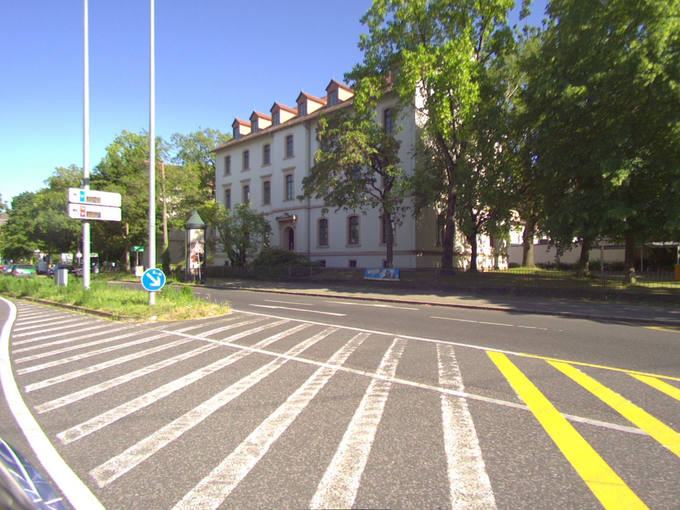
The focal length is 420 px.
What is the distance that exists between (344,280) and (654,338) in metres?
19.8

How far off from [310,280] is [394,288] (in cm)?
797

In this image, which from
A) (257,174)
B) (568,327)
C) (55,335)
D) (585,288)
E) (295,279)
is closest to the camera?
(55,335)

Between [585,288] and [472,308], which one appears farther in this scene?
[585,288]

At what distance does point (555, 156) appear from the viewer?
1813 centimetres

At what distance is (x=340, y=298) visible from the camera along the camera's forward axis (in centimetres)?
2008

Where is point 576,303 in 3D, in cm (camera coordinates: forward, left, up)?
(1531, -872, -174)

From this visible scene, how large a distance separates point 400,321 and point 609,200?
1046 centimetres

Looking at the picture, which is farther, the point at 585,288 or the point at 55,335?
the point at 585,288

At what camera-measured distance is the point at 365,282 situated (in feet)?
81.8

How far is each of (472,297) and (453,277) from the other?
4.73 meters

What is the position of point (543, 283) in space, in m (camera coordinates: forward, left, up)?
(20.13, -9.85, -1.33)

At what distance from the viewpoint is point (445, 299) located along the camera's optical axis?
58.5 feet

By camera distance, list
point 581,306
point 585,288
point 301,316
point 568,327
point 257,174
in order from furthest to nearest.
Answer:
point 257,174 > point 585,288 > point 581,306 > point 301,316 > point 568,327

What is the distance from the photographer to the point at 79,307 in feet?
42.9

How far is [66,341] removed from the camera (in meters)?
8.18

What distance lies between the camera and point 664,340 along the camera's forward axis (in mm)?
8248

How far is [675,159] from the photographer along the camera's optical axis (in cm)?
1460

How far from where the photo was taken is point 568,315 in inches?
507

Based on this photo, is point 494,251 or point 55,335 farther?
point 494,251

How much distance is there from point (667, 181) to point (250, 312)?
15.2 metres

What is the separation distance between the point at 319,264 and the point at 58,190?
2060 inches

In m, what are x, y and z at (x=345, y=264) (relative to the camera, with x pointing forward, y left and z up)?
(34.00, -0.48, -0.73)
